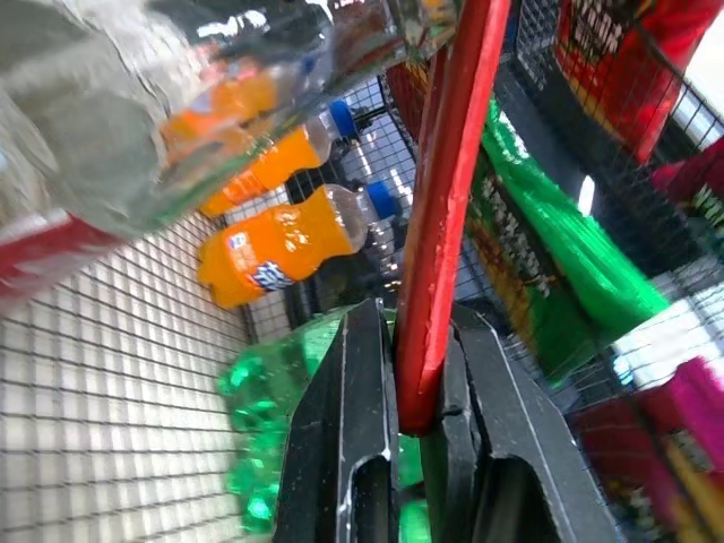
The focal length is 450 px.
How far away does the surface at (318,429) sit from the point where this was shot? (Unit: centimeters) 6.4cm
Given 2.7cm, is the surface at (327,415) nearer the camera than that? No
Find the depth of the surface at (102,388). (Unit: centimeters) 20.7cm
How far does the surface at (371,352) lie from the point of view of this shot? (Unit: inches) 2.9in
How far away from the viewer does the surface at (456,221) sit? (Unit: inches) 2.6in
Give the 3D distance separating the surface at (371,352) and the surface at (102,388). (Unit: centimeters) 18.7cm
